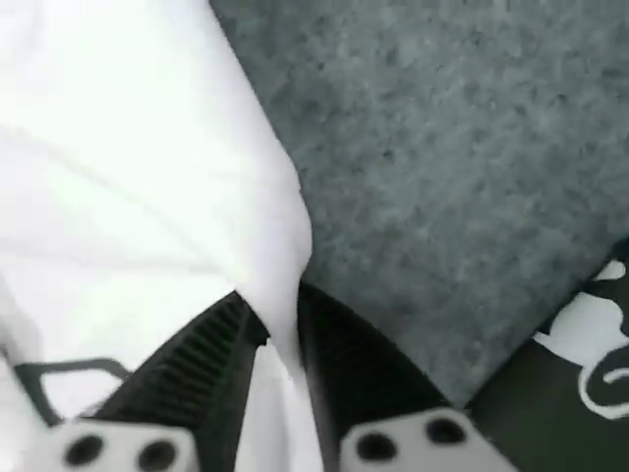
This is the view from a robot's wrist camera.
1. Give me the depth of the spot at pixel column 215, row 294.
Around 12.6 cm.
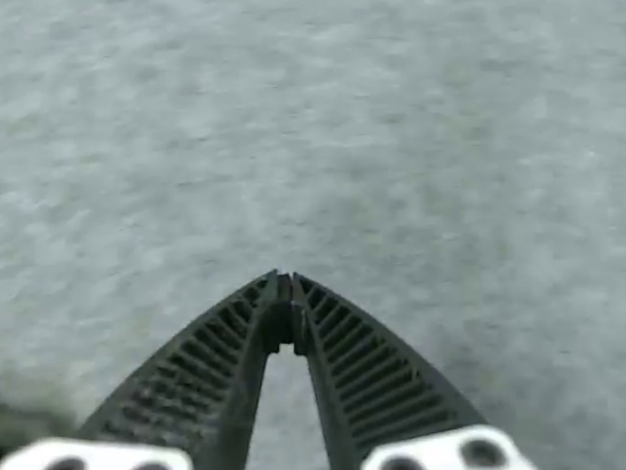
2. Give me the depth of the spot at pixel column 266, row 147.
Around 22.5 cm.
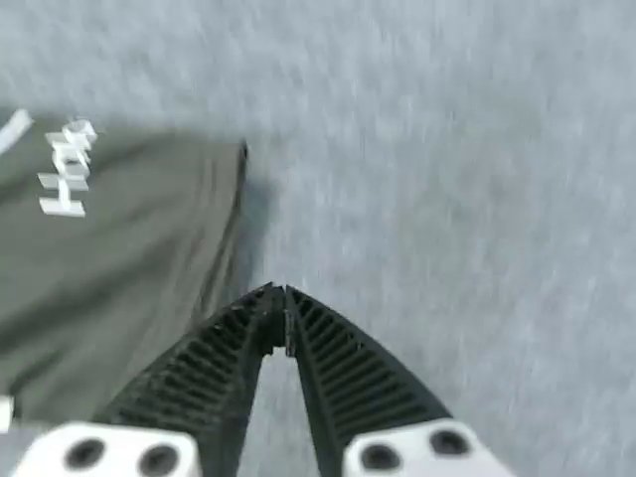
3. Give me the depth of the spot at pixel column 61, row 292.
Around 22.3 cm.
